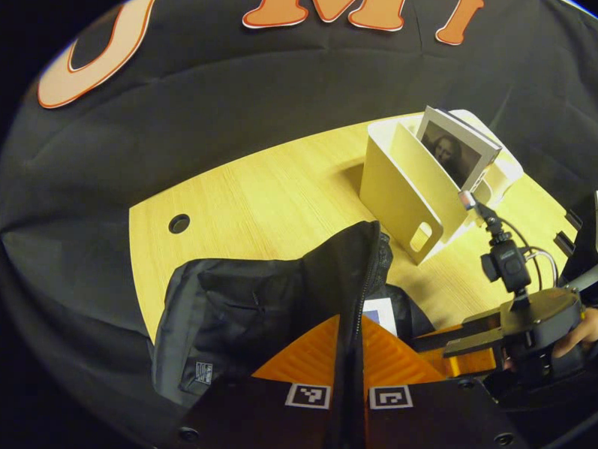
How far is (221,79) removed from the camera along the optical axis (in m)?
0.391

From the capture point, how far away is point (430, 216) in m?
0.338

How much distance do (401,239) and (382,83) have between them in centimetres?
52.1

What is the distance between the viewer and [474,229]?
0.471 m

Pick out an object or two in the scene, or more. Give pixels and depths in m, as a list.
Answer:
- portrait-covered book (455, 149): 0.356 m
- cream bookshelf (407, 191): 0.367 m

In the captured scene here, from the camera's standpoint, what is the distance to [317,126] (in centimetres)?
66.0

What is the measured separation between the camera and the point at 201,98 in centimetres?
41.4

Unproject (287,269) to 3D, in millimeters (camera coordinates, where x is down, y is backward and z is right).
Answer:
(84, -397, -21)

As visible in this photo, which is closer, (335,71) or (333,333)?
(333,333)

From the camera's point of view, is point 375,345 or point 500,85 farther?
point 500,85

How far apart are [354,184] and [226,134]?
1.154ft

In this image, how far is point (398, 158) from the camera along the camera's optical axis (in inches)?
18.45

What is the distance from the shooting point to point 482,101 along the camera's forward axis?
0.775 metres

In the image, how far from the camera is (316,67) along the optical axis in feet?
1.469

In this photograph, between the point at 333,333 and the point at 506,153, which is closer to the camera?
the point at 333,333

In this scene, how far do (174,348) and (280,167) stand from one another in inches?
20.67

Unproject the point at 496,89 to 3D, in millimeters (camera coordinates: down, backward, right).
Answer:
(-743, -660, 864)

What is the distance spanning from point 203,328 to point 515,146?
5.011 ft
